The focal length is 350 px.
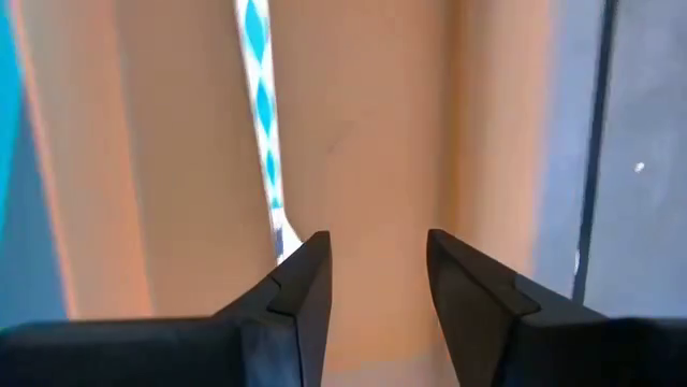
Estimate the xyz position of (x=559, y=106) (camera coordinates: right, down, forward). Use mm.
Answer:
(143, -58, 228)

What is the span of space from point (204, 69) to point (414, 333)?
0.21m

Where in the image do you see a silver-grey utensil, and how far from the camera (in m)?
[261, 118], 0.173 m

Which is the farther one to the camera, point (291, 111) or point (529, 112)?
point (529, 112)

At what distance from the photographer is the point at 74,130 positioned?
0.15 meters

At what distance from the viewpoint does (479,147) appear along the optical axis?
19.1 centimetres

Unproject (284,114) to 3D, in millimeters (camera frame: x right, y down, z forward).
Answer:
(-31, -42, 181)

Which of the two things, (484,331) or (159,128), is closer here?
(484,331)

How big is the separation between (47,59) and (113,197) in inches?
2.50

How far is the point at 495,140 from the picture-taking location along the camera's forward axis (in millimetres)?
193

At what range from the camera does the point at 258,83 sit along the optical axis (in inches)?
6.62

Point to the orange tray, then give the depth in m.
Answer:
(365, 140), 0.200 m

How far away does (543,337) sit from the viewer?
53 millimetres

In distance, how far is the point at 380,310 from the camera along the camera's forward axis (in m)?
0.23

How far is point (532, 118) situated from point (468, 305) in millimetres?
179

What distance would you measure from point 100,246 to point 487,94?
0.21 metres

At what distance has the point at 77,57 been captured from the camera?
0.15m

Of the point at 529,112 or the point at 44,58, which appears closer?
the point at 44,58

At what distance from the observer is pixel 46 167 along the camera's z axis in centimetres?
15.4
